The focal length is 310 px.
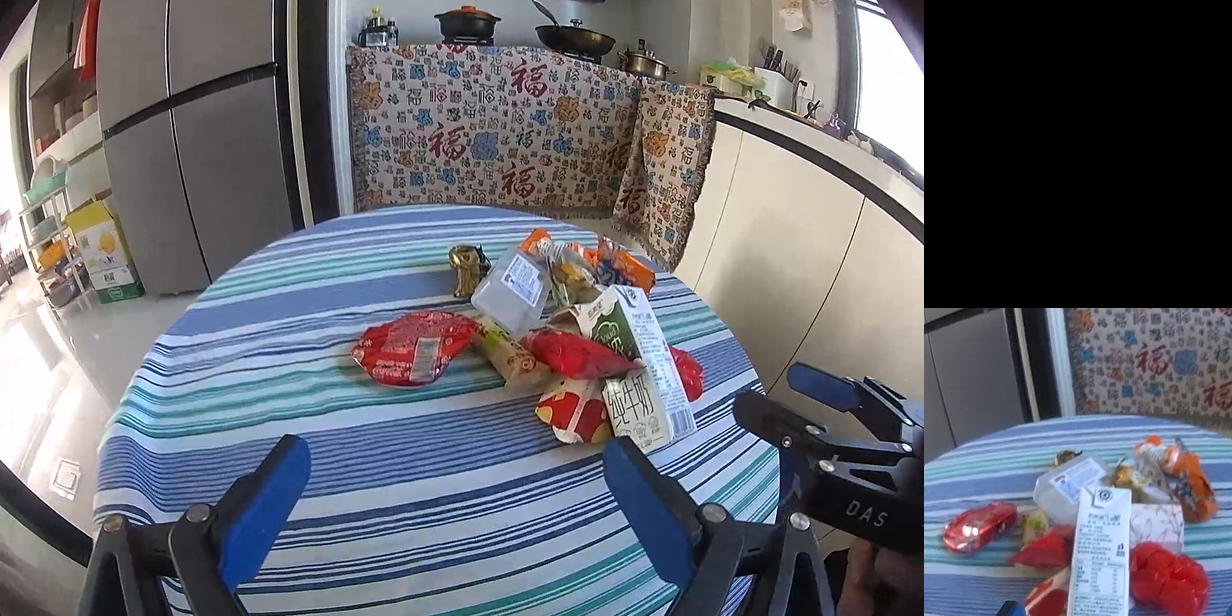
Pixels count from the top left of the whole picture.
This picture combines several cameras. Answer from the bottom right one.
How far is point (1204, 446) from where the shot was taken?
47.4 cm

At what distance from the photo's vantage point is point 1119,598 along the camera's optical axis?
0.179 m

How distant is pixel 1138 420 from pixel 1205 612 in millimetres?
433

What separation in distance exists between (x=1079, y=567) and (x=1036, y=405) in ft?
3.582

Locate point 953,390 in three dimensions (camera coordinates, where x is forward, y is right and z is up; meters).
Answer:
(1.335, -0.569, 0.343)

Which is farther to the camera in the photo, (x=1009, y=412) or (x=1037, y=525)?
(x=1009, y=412)

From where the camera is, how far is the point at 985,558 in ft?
1.034

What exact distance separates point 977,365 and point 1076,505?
111.1 centimetres

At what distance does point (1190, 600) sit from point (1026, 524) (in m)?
0.185

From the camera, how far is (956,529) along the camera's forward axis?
33.0 centimetres

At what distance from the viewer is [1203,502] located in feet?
0.961

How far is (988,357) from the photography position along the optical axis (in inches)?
47.59

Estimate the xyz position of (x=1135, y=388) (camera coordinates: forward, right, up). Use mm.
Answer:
(1138, 206, 280)

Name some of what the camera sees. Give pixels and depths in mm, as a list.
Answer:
- milk carton [1100,563]: 194 mm

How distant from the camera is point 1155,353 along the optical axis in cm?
105.1

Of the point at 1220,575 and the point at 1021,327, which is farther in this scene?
the point at 1021,327

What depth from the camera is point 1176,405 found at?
112.1cm

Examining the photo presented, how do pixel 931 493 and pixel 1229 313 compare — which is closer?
pixel 931 493
